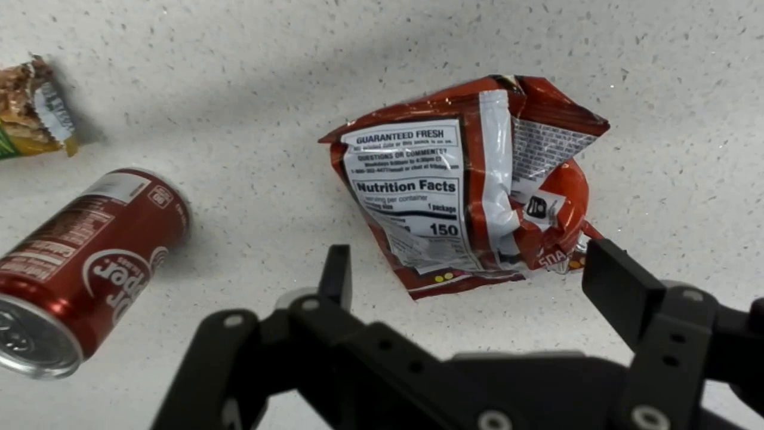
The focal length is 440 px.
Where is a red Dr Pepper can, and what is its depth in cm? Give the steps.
Position in the image: (101, 251)
Edges: (32, 232), (128, 309)
Size in the image = √((128 − 32)² + (309 − 232)²) = 123 px
Actual size ≈ 5.5 cm
Distance = focal length × actual size ÷ size in the image = 440 × 5.5 ÷ 123 = 19.7 cm
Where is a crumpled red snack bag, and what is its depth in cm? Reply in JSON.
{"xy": [430, 196], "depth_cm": 18.9}
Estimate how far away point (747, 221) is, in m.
0.238
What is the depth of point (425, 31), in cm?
20.1
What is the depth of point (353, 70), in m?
0.214
